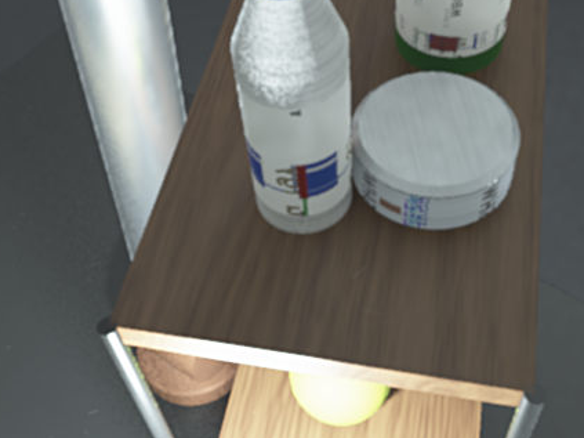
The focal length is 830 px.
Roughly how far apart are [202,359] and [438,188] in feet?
1.926

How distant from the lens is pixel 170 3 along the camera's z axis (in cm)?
252.6

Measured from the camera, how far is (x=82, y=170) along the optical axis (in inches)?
49.00

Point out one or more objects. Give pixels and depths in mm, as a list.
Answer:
- bottle [293, 83]: 339 mm
- can [434, 149]: 407 mm

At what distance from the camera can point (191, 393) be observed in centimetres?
98.5

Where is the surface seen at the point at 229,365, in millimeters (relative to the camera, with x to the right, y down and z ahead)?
(-74, 175, 1001)

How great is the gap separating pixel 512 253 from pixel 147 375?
67.8 centimetres

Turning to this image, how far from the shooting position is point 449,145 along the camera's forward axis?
408mm

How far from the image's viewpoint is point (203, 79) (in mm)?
497

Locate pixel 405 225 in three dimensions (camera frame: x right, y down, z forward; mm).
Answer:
(58, 4, 425)

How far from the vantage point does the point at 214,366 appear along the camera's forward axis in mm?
968

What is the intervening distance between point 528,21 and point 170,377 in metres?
0.648

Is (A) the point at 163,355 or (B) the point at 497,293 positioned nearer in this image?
(B) the point at 497,293

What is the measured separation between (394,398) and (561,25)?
76.43 inches

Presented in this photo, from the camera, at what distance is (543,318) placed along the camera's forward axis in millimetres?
1048

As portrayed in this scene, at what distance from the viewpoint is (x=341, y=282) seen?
16.05 inches
